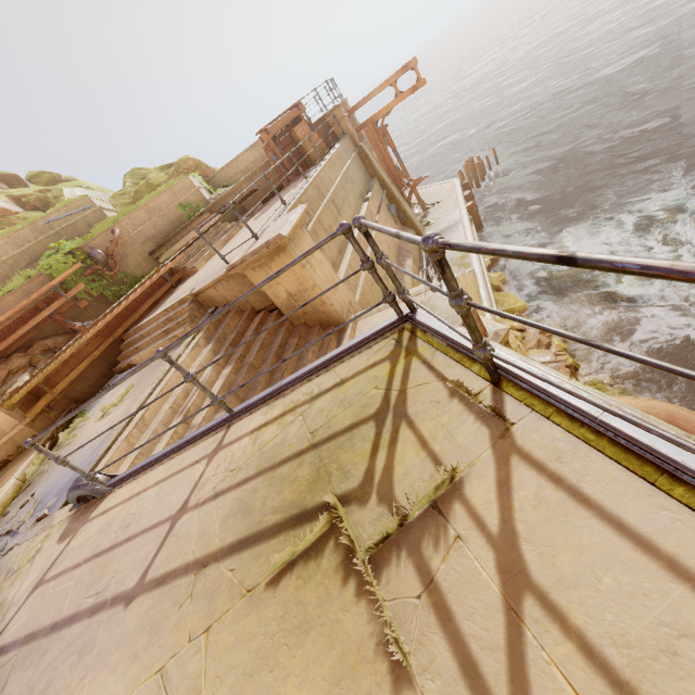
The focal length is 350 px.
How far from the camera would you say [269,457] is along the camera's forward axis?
2.84 meters

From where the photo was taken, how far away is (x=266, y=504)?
8.12 feet

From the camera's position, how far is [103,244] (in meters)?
12.1

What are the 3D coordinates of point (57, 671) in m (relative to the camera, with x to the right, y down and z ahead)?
(-2.07, 2.31, 2.47)

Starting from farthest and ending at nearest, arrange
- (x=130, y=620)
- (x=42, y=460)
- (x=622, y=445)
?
(x=42, y=460) → (x=130, y=620) → (x=622, y=445)

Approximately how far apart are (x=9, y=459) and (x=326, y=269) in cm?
841

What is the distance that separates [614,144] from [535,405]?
23.9 m

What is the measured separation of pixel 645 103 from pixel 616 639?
1129 inches

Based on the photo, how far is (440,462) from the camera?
193 centimetres

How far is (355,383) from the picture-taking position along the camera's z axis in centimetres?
290

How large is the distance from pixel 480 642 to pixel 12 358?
1274 centimetres

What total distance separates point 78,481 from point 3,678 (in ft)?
5.80

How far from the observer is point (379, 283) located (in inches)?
116

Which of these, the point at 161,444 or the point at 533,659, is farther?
the point at 161,444

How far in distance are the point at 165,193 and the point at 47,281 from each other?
5.62 metres

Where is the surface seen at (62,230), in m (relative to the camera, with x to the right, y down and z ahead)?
(-10.48, -4.29, 12.77)

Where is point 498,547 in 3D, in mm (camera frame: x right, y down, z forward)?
(646, 855, 1482)

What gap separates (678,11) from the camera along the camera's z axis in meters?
27.2

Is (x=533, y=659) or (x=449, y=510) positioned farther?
(x=449, y=510)

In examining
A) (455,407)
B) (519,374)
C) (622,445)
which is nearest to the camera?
(622,445)

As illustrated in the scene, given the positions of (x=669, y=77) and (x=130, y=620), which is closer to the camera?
(x=130, y=620)

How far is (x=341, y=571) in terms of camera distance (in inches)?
71.0

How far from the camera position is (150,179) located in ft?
60.5
